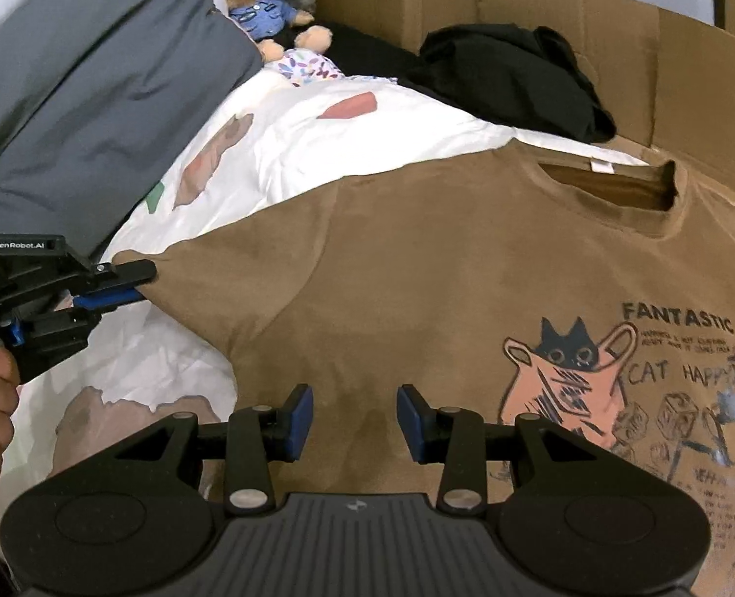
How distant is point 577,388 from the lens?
0.178m

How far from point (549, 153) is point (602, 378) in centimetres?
20.0

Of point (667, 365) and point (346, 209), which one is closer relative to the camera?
point (667, 365)

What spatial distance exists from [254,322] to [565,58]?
43.4 cm

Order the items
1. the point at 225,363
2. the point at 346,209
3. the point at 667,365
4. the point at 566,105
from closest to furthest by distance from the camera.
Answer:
the point at 667,365 → the point at 225,363 → the point at 346,209 → the point at 566,105

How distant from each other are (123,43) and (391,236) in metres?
0.424

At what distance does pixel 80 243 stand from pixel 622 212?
0.613 meters

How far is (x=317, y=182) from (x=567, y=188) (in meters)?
0.222

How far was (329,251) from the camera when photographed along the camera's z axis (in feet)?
0.870

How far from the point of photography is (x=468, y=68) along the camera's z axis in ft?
1.223

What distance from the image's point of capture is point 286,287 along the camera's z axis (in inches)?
9.93

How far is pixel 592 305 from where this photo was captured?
7.95 inches

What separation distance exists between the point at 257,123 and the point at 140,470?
0.414m

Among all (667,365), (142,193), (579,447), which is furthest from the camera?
(142,193)

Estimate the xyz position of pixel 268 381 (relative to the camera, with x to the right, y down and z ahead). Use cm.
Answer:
(-5.9, 4.9, 20.6)

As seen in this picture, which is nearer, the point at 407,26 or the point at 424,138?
the point at 424,138

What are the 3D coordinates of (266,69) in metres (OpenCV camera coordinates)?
(-0.136, -0.317, 0.415)

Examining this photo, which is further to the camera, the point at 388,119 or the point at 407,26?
the point at 407,26

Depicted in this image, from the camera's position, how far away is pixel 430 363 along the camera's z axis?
0.666 ft

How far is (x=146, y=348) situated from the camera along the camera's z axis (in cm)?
26.7

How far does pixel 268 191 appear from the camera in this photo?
1.130 ft

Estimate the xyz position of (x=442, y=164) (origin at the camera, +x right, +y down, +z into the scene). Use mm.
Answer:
(64, -114, 292)

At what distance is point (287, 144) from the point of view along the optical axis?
14.16 inches
